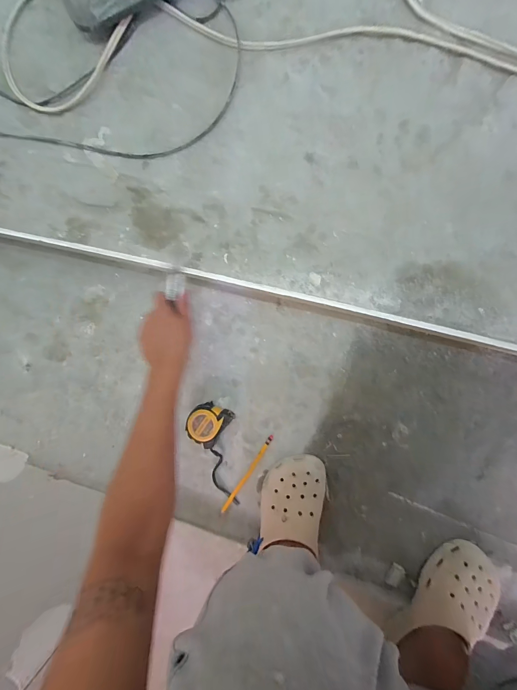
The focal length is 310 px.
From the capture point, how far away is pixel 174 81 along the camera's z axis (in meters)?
0.60

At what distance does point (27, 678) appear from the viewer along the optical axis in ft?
1.02

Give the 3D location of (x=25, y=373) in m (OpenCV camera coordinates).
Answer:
(-0.491, 0.060, 0.661)

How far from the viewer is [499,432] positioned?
21.25 inches

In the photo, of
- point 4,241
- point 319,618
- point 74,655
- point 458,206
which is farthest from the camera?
point 4,241

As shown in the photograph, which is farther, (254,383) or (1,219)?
(1,219)

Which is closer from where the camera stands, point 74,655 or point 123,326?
point 74,655

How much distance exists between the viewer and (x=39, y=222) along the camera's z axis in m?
0.65

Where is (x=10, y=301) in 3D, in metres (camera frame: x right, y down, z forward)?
(-0.525, -0.091, 0.664)

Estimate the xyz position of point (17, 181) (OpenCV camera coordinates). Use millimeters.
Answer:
(-504, -340, 657)

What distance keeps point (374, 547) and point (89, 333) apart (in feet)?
2.25

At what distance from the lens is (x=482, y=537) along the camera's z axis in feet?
1.80

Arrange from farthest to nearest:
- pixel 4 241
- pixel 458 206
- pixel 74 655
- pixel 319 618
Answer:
pixel 4 241, pixel 458 206, pixel 74 655, pixel 319 618

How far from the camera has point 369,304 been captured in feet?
1.88

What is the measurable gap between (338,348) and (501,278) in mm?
298

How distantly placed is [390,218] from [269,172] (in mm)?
241

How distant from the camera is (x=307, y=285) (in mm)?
586

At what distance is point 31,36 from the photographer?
2.091 ft

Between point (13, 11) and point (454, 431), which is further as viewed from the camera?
point (13, 11)

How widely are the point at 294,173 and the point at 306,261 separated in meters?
0.17

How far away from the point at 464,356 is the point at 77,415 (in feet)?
2.46

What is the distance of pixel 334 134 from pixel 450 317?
395mm

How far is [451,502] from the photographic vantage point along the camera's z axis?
1.838 ft
